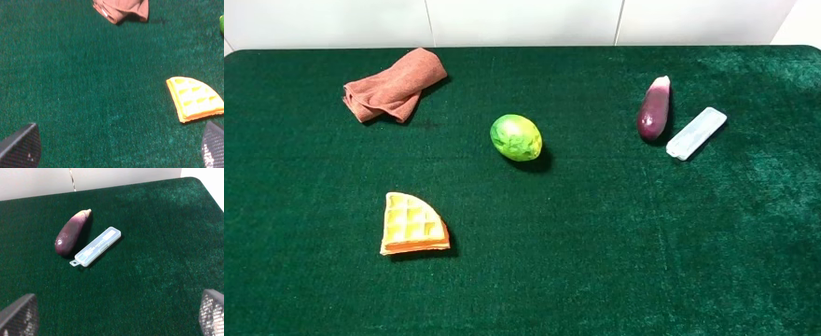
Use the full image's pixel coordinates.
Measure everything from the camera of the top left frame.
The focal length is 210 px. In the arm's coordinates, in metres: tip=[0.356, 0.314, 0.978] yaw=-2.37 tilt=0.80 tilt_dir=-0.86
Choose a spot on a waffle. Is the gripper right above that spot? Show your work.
Waffle: pixel (194, 98)
Going straight down, the gripper lands at: (106, 160)
Error right in the picture ≈ 0.152 m
Error up in the picture ≈ 0.102 m
Picture right, in the arm's axes = (cos(yaw), sin(yaw)) = (cos(-2.37), sin(-2.37)) = (-0.717, -0.697)
Picture up, in the arm's axes = (-sin(yaw), cos(yaw)) = (0.697, -0.717)
Move = error right × picture right + error up × picture up = 0.152 × (-0.717, -0.697) + 0.102 × (0.697, -0.717) = (-0.038, -0.179) m
Target = tip + move = (0.356, 0.314) + (-0.038, -0.179) = (0.318, 0.135) m
Distance to move = √((-0.038)² + (-0.179)²) = 0.183 m
Lined up (within 0.02 m)? 0.183 ≥ 0.02, so no
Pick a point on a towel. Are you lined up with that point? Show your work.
Towel: pixel (120, 8)
Going straight down, the gripper lands at: (106, 160)
Error right in the picture ≈ 0.028 m
Error up in the picture ≈ 0.314 m
Picture right, in the arm's axes = (cos(yaw), sin(yaw)) = (cos(-2.37), sin(-2.37)) = (-0.717, -0.697)
Picture up, in the arm's axes = (-sin(yaw), cos(yaw)) = (0.697, -0.717)
Move = error right × picture right + error up × picture up = 0.028 × (-0.717, -0.697) + 0.314 × (0.697, -0.717) = (0.199, -0.245) m
Target = tip + move = (0.356, 0.314) + (0.199, -0.245) = (0.555, 0.069) m
Distance to move = √(0.199² + (-0.245)²) = 0.316 m
Lined up (within 0.02 m)? 0.316 ≥ 0.02, so no
